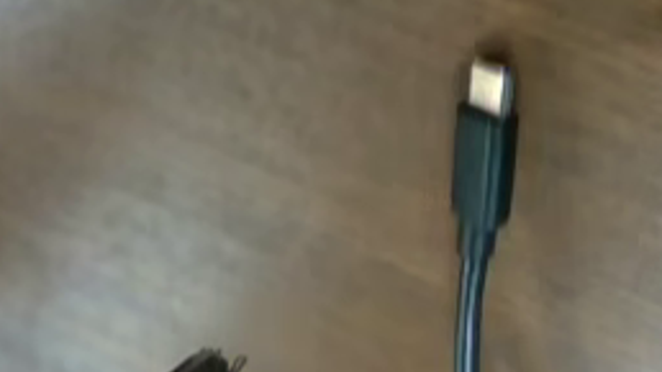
[INFO] nearer item, point (283, 198) vs point (334, 21): Point (334, 21).
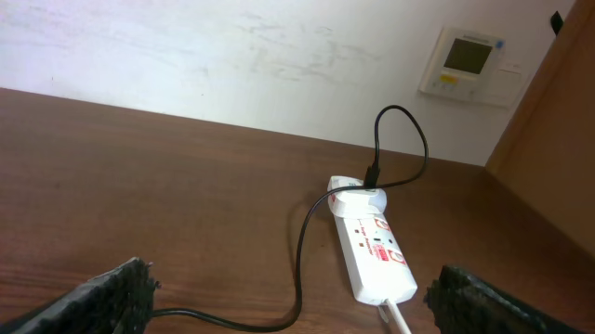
[INFO] nearer item, point (265, 205) vs point (586, 134): Point (265, 205).
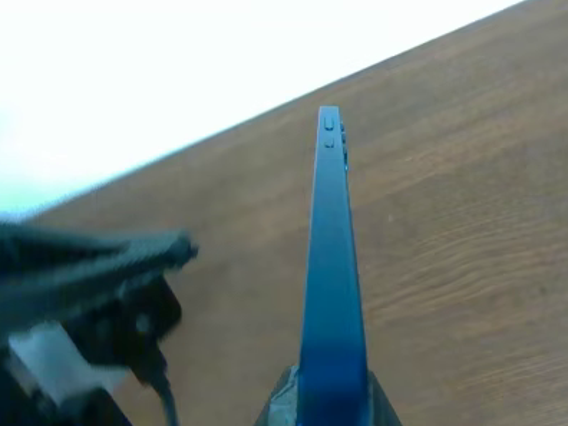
[INFO] nearer item, point (132, 350) vs point (294, 105): Point (132, 350).
